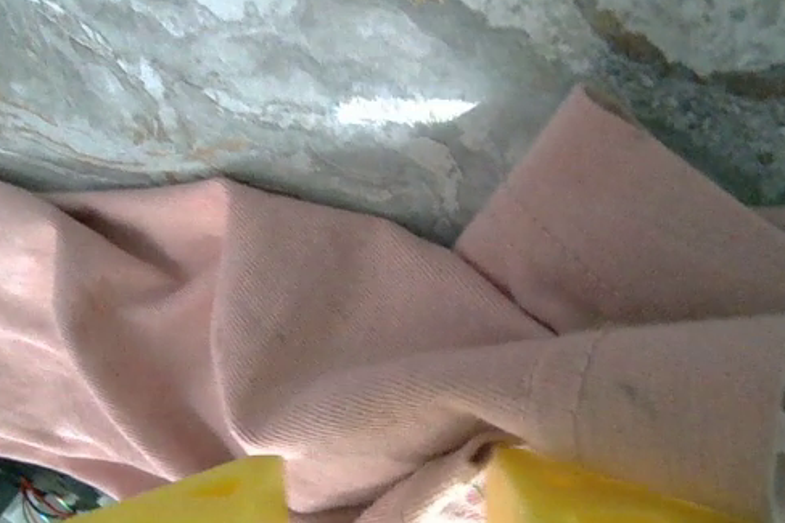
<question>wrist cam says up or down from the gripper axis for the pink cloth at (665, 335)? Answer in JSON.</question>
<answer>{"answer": "up"}</answer>
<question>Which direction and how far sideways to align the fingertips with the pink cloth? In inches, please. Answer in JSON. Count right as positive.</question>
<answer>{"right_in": 1.4}</answer>
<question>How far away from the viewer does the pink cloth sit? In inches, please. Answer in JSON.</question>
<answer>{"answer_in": 3.1}</answer>
